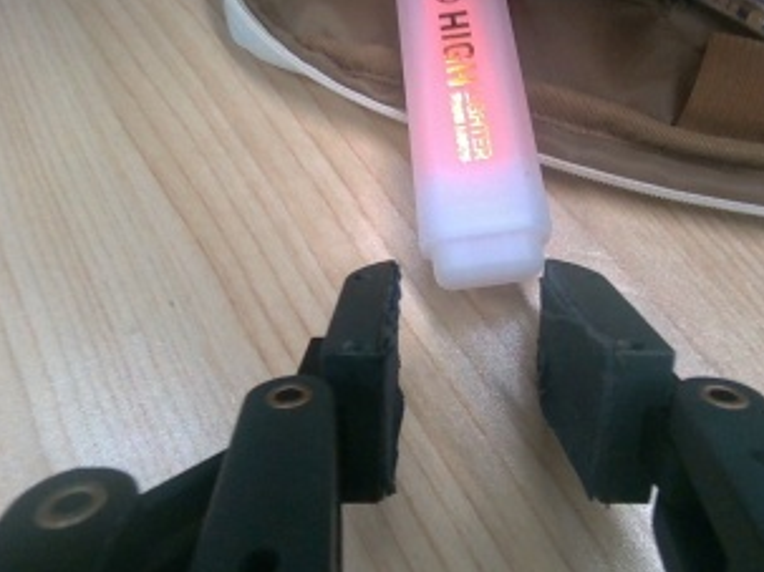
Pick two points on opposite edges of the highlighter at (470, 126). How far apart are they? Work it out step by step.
True size ≈ 2.5 cm
Opposite edges: (408, 133), (529, 121)
Size in the image = √((529 - 408)² + (133 - 121)²) = 122 px
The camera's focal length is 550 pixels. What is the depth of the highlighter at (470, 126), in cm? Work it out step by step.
Depth = focal length × true size / size in the image = 550 × 2.5 / 122 = 11.3 cm
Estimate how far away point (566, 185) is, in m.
0.13
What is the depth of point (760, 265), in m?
0.12
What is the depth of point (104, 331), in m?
0.12
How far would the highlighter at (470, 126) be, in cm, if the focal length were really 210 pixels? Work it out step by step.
Depth = focal length × true size / size in the image = 210 × 2.5 / 122 = 4.3 cm
